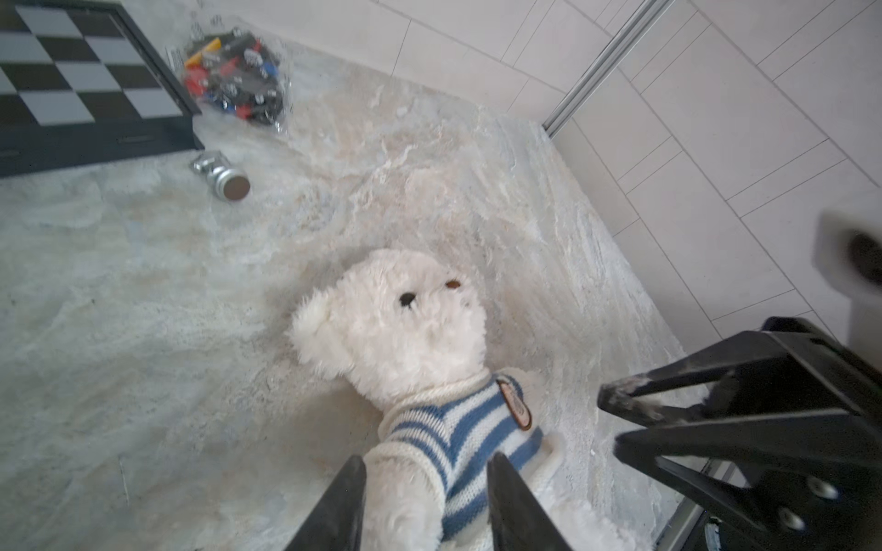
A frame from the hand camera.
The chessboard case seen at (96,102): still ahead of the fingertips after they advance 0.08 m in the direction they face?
yes
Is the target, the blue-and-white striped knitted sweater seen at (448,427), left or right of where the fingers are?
right
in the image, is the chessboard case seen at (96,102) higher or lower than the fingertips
higher
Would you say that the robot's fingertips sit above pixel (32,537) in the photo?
yes
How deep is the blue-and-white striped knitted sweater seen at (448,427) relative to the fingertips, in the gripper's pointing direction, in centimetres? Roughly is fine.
7 cm
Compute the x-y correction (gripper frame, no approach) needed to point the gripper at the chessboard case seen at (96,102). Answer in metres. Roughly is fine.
0.24 m left, then 0.10 m up
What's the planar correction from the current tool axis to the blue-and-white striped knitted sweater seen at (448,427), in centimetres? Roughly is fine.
2 cm right, then 7 cm down
